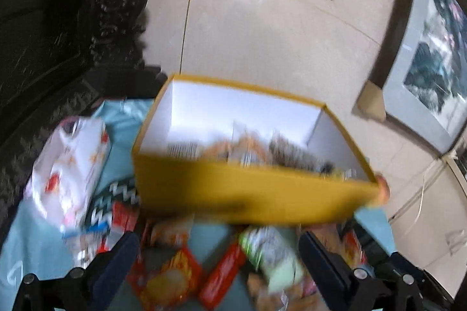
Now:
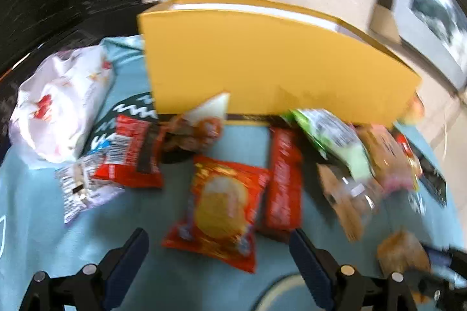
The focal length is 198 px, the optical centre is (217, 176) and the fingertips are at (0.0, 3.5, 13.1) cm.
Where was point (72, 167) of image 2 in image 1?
[79, 240]
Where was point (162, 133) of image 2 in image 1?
[146, 229]
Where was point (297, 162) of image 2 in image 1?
[239, 263]
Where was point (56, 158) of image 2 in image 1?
[63, 226]
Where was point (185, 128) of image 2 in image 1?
[163, 238]
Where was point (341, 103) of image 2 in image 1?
[292, 214]
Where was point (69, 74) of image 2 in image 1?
[72, 145]
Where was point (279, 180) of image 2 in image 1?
[222, 270]
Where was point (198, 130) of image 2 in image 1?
[171, 239]
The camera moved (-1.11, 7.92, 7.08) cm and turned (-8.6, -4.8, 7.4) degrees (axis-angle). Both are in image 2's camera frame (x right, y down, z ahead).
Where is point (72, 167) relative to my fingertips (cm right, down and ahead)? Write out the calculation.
Same point in image 1: (79, 240)
Lens distortion: too large to triangulate
Depth ≈ 14.7 cm
Right of the camera ≈ -13.4 cm
Down from the camera ≈ -0.8 cm
Offset = (right, down, depth) − fingertips = (-13.4, -0.8, 14.7) − (0.0, 3.5, 13.1) = (-13.4, -4.3, 1.6) cm
Is that point where the fingertips would close? no
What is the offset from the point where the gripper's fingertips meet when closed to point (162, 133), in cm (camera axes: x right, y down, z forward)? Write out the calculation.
Same point in image 1: (146, 229)
Lens distortion: too large to triangulate
Depth ≈ 17.2 cm
Right of the camera ≈ -4.9 cm
Down from the camera ≈ -3.9 cm
Offset = (right, down, depth) − fingertips = (-4.9, -3.9, 17.2) − (0.0, 3.5, 13.1) = (-4.9, -7.4, 4.1) cm
Is that point where the fingertips would close? no
